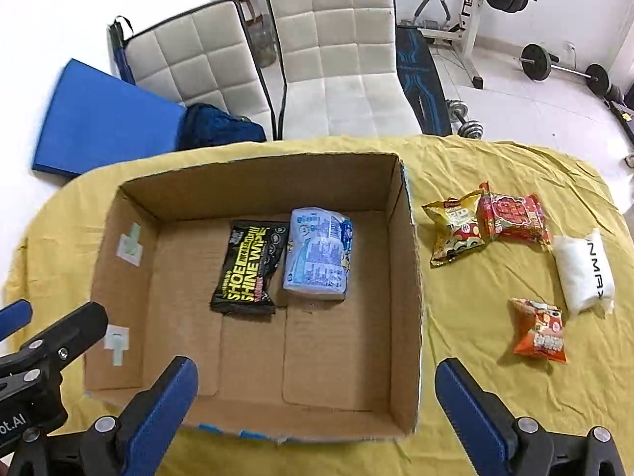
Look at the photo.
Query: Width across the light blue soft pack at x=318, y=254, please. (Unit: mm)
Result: The breadth of the light blue soft pack at x=318, y=254 is about 71 millimetres.
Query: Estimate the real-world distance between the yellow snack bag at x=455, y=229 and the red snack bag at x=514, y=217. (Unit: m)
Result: distance from the yellow snack bag at x=455, y=229 to the red snack bag at x=514, y=217 is roughly 0.107 metres
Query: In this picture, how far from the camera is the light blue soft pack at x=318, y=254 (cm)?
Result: The distance from the camera to the light blue soft pack at x=318, y=254 is 31.7 centimetres.
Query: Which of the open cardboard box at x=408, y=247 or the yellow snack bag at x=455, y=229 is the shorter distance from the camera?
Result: Weighing the open cardboard box at x=408, y=247 against the yellow snack bag at x=455, y=229 for camera distance, the nearer is the open cardboard box.
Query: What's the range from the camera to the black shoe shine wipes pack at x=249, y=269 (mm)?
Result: Along the camera's viewing axis, the black shoe shine wipes pack at x=249, y=269 is 345 millimetres out.
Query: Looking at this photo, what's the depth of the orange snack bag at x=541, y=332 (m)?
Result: The camera sees the orange snack bag at x=541, y=332 at a depth of 0.265 metres.
